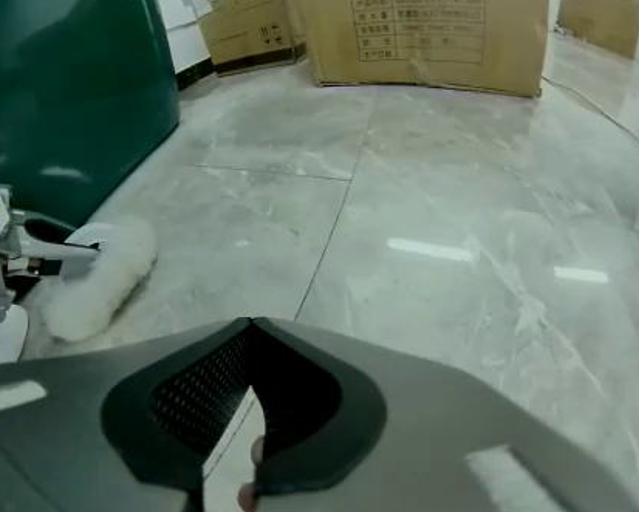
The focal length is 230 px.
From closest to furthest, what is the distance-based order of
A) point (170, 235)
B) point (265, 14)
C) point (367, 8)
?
1. point (170, 235)
2. point (367, 8)
3. point (265, 14)

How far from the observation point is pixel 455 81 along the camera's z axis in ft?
1.386

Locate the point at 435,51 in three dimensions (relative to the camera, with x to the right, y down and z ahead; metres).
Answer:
(0.278, -0.404, 0.381)

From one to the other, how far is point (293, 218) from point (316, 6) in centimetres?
50.3

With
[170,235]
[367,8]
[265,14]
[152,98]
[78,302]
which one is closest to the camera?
[78,302]

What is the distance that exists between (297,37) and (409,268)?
99.8cm

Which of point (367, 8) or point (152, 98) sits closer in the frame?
point (367, 8)

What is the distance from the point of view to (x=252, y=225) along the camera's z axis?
276 millimetres

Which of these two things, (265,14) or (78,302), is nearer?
(78,302)

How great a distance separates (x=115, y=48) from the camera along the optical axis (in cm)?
23.0

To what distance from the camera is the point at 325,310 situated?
0.212 m

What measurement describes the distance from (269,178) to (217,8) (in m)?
0.971

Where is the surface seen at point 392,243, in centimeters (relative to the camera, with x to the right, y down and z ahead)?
(7.4, -1.1, 24.4)

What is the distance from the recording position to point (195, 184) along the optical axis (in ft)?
1.110

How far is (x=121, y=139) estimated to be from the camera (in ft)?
1.113

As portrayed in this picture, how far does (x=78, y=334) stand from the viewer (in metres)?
0.174

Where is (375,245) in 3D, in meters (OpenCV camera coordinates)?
(0.057, -0.010, 0.246)

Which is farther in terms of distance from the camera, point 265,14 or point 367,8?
point 265,14

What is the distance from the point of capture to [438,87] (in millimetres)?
451

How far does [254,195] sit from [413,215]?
20.2 cm

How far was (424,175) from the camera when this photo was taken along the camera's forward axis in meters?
0.295

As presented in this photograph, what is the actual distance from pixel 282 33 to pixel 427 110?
0.713 m

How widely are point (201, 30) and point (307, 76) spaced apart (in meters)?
0.653
